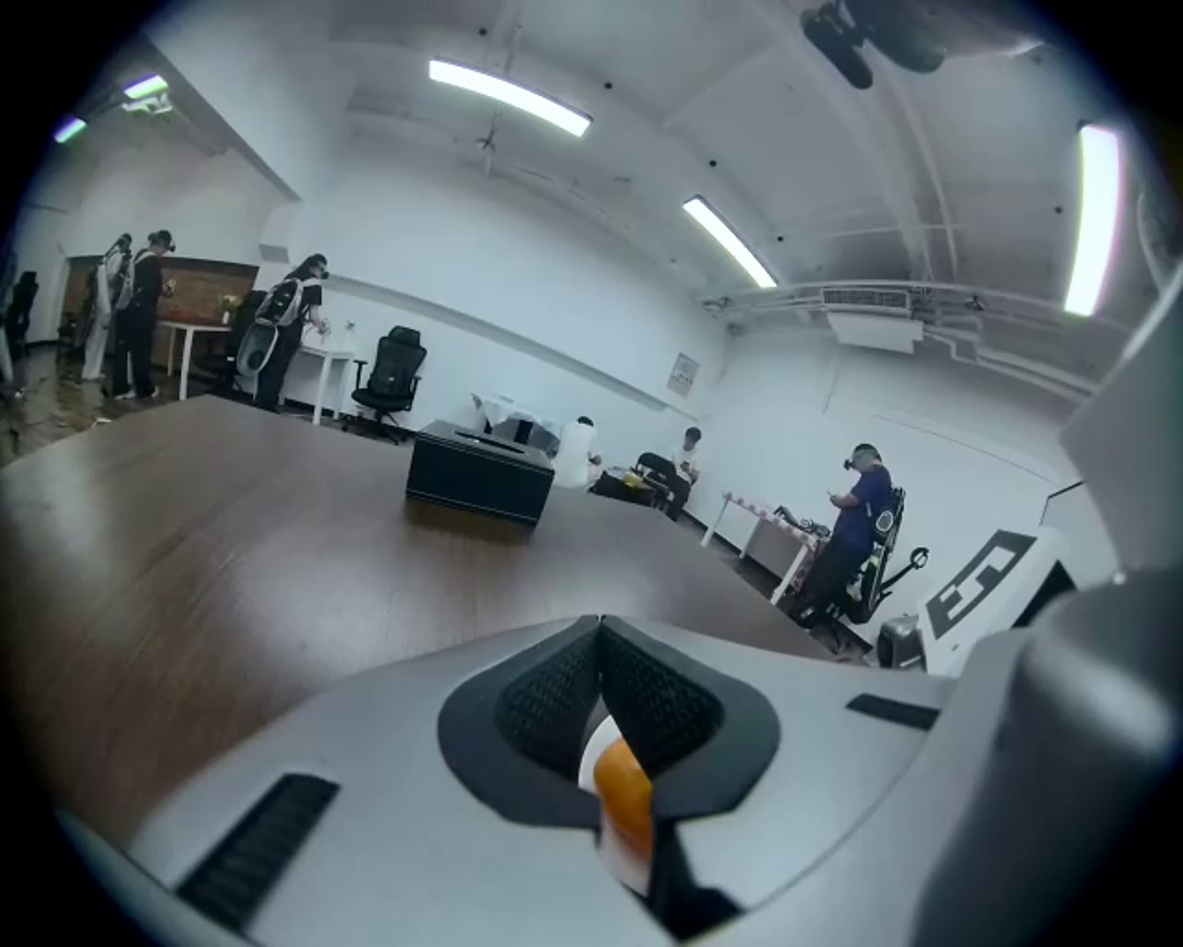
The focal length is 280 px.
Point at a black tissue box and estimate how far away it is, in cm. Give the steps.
Location: (463, 468)
Opposite edges: (413, 456), (550, 487)
Span in the image = sqrt((550 - 413)^2 + (487 - 456)^2) = 140 px
Real span: about 21.9 cm
Depth = focal length * real span / span in the image = 280 * 21.9 / 140 = 43.8 cm
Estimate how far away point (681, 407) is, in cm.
450.1
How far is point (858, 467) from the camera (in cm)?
187.9
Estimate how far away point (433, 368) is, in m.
2.962
